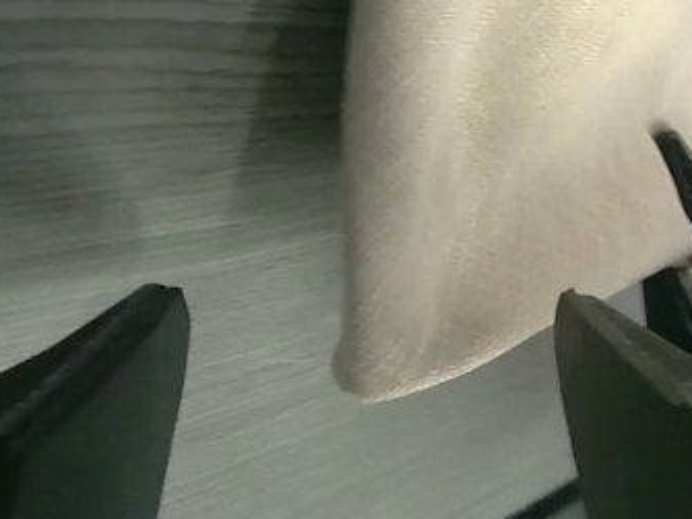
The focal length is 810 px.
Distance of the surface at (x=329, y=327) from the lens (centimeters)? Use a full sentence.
The camera is separated from the surface at (x=329, y=327) by 22.2 cm.
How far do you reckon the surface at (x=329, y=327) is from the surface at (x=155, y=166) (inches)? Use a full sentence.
As the crow flies, the surface at (x=329, y=327) to the surface at (x=155, y=166) is 3.3 in.
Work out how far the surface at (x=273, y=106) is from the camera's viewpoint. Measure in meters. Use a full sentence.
In this image, the depth of the surface at (x=273, y=106) is roughly 0.160 m.
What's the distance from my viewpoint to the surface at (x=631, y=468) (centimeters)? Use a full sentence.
The surface at (x=631, y=468) sits 10.5 cm from the camera.
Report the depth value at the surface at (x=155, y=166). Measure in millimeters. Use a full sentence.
The camera sees the surface at (x=155, y=166) at a depth of 151 mm.
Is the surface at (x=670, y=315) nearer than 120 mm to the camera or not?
No
